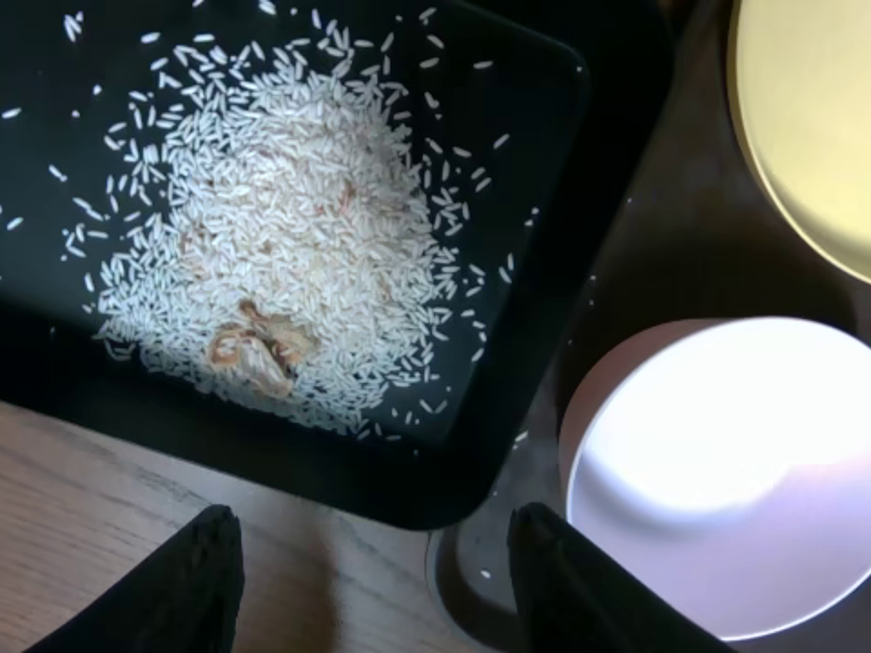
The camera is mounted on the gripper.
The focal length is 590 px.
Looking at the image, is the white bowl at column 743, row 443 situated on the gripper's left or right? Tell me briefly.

Right, I think.

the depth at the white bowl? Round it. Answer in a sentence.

The white bowl sits about 24 centimetres away.

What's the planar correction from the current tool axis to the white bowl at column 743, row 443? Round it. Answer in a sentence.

It's 16 centimetres right and 8 centimetres down in the gripper's frame.

